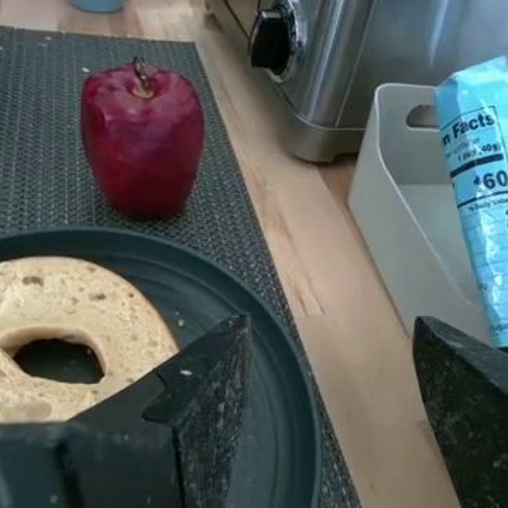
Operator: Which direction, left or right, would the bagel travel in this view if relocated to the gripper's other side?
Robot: Right.
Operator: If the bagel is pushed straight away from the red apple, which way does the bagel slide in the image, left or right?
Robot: Left.
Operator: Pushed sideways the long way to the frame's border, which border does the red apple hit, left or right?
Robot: Right.
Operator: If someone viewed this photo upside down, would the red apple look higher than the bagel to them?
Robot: No.
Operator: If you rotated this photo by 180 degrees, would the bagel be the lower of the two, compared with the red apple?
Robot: No.
